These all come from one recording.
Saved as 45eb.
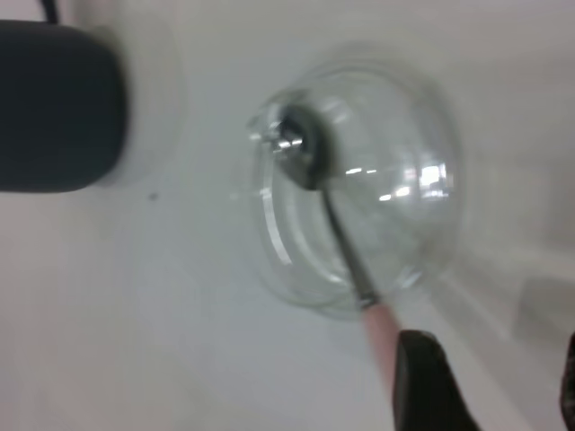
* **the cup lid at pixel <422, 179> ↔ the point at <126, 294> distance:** 20.9cm
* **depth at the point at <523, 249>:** 15.1cm
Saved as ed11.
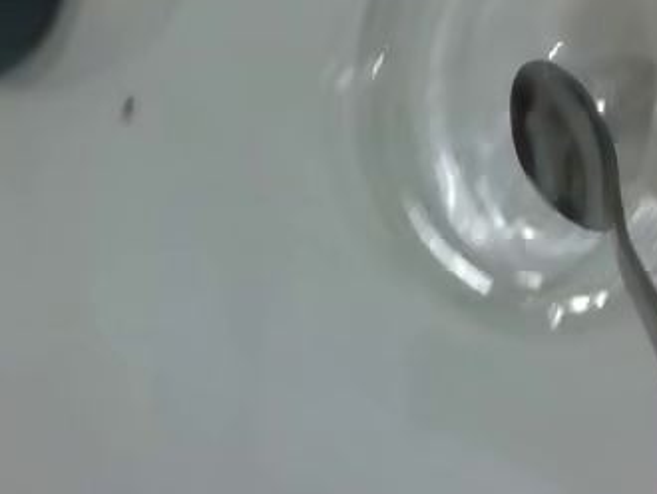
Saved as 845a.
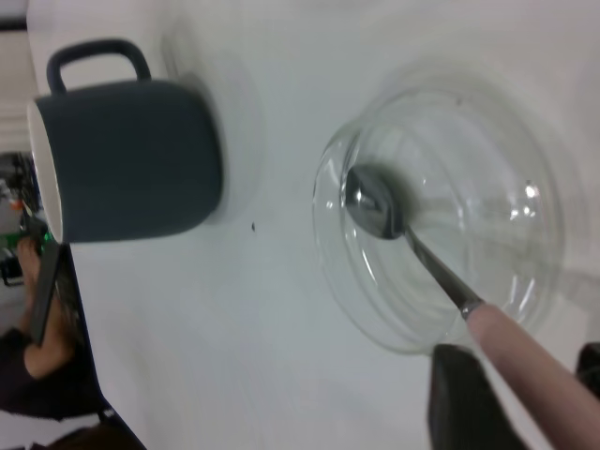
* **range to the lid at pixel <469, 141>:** 16.6cm
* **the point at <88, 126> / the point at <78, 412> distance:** 172.2cm
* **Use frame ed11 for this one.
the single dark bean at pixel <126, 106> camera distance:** 31.7cm
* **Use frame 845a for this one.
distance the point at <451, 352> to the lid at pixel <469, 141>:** 7.2cm
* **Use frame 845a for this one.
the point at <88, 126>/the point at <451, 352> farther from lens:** the point at <88, 126>
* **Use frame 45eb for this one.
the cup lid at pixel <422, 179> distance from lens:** 17.2cm
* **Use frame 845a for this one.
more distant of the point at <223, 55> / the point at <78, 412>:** the point at <78, 412>
